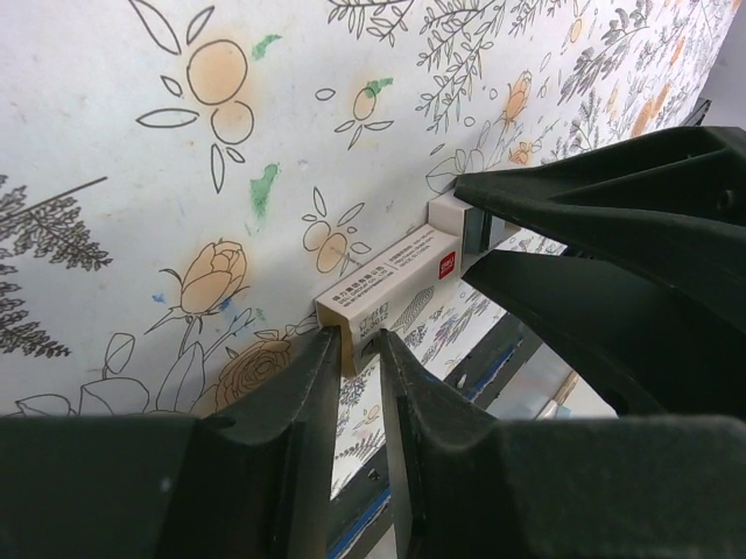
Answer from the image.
how far ahead along the gripper direction is the staple box at (408, 282)
a) 1.3 centimetres
b) 2.4 centimetres
a
Need the left-right offset of the staple box at (408, 282) wrt the fingertips.
Right 1.6 centimetres
